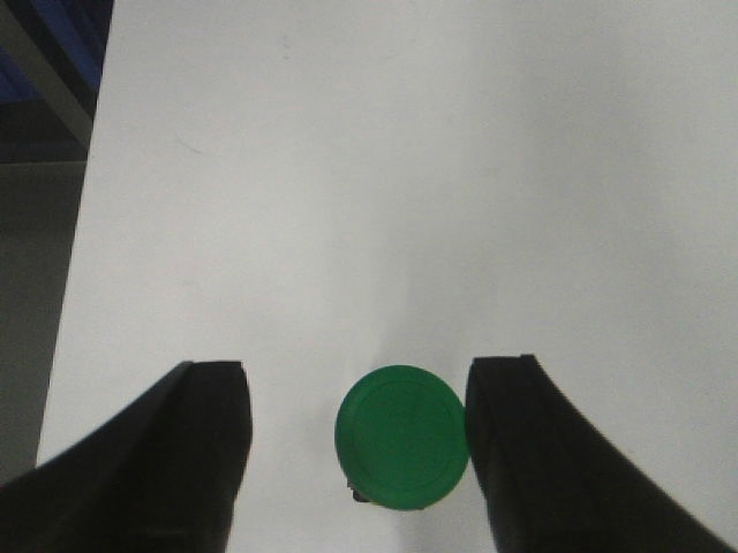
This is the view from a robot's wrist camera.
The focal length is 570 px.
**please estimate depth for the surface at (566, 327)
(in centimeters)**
25.5 cm

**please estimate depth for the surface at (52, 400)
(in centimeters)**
25.2 cm

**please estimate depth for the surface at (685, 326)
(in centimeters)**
25.4 cm

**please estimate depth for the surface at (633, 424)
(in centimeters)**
23.9 cm

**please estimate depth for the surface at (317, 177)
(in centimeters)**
28.6 cm

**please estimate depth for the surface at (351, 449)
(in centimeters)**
16.1 cm

